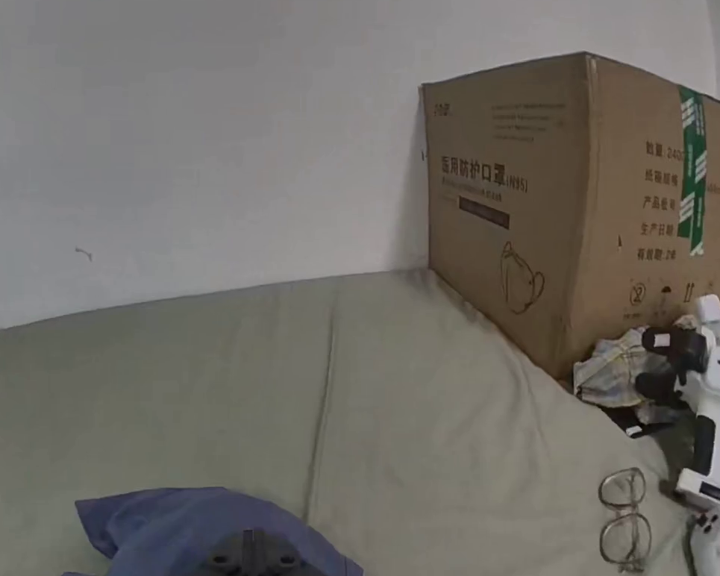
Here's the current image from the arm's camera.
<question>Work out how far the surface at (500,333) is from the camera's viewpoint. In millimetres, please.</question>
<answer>796 millimetres.</answer>
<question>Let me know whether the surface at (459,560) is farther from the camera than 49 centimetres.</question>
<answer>No.</answer>
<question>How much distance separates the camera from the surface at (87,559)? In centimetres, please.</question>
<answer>30.3 centimetres.</answer>
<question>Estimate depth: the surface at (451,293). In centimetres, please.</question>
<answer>99.8 centimetres.</answer>
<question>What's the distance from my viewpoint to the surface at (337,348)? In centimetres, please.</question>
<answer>74.9 centimetres.</answer>
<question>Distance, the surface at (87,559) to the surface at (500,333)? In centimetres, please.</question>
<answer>75.6 centimetres.</answer>
